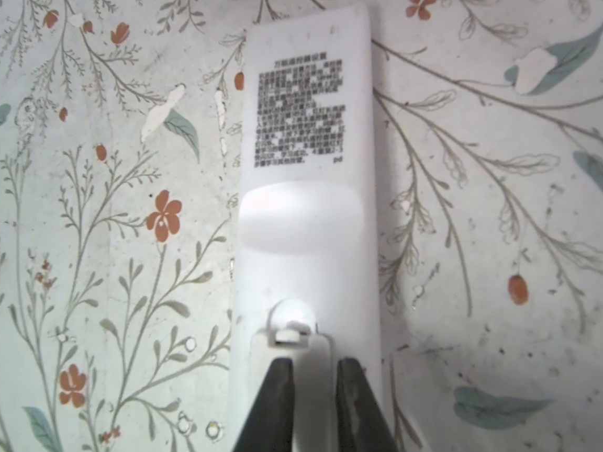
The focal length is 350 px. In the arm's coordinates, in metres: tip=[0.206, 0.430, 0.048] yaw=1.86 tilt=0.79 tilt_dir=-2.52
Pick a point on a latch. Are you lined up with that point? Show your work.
Latch: at (291, 335)
Spot straight below the gripper: (317, 374)
Offset right in the picture ≈ -0.008 m
Offset up in the picture ≈ 0.010 m
Picture right, in the arm's axes = (cos(yaw), sin(yaw)) = (cos(1.86), sin(1.86)) = (-0.285, 0.958)
Picture up, in the arm's axes = (-sin(yaw), cos(yaw)) = (-0.958, -0.285)
Move = offset right · picture right + offset up · picture up = -0.008 · (-0.285, 0.958) + 0.010 · (-0.958, -0.285) = (-0.007, -0.011) m
Goal = tip + move = (0.206, 0.430) + (-0.007, -0.011) = (0.199, 0.419) m
Distance to move = √((-0.007)² + (-0.011)²) = 0.013 m
Lined up (within 0.02 m)? 0.013 < 0.02, so yes
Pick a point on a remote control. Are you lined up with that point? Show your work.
Remote control: at (307, 223)
Spot straight below the gripper: (317, 374)
Offset right in the picture ≈ -0.004 m
Offset up in the picture ≈ 0.041 m
Picture right, in the arm's axes = (cos(yaw), sin(yaw)) = (cos(1.86), sin(1.86)) = (-0.285, 0.958)
Picture up, in the arm's axes = (-sin(yaw), cos(yaw)) = (-0.958, -0.285)
Move = offset right · picture right + offset up · picture up = -0.004 · (-0.285, 0.958) + 0.041 · (-0.958, -0.285) = (-0.038, -0.016) m
Goal = tip + move = (0.206, 0.430) + (-0.038, -0.016) = (0.168, 0.414) m
Distance to move = √((-0.038)² + (-0.016)²) = 0.041 m
Lined up (within 0.02 m)? 0.041 ≥ 0.02, so no
